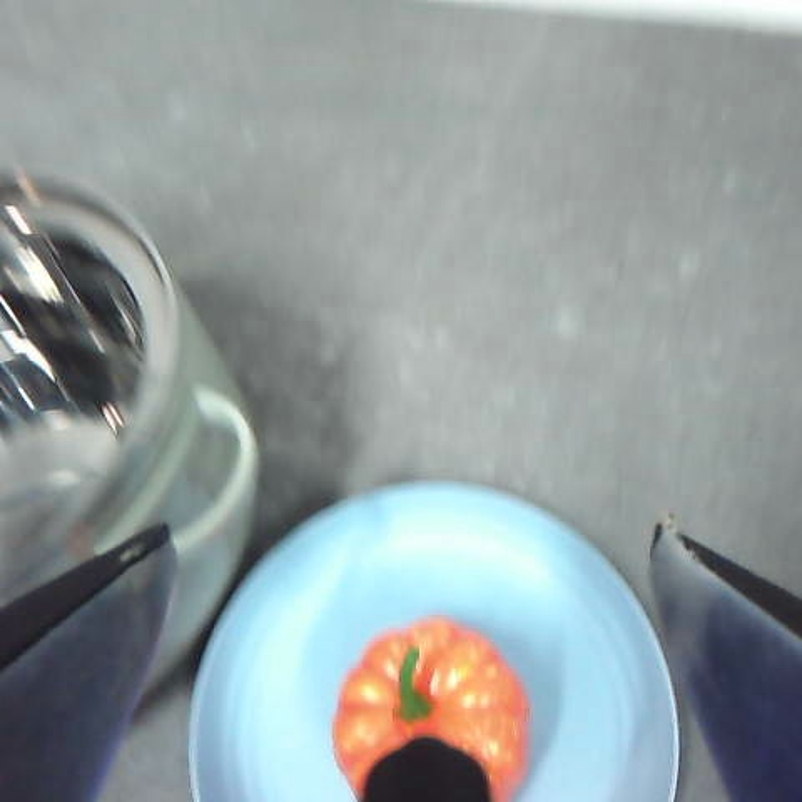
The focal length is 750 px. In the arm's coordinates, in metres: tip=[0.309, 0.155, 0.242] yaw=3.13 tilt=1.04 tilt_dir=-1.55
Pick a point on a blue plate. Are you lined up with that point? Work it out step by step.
Blue plate: at (395, 555)
Spot straight below the gripper: (433, 765)
Gap right in the picture ≈ -0.018 m
Gap up in the picture ≈ 0.107 m
Picture right, in the arm's axes = (cos(yaw), sin(yaw)) = (cos(3.13), sin(3.13)) = (-1.000, 0.012)
Picture up, in the arm's axes = (-sin(yaw), cos(yaw)) = (-0.012, -1.000)
Move = gap right × picture right + gap up × picture up = -0.018 × (-1.000, 0.012) + 0.107 × (-0.012, -1.000) = (0.017, -0.107) m
New position = tip + move = (0.309, 0.155) + (0.017, -0.107) = (0.326, 0.048) m
Length of the move = √(0.017² + (-0.107)²) = 0.108 m
Lined up (within 0.02 m)? 0.108 ≥ 0.02, so no
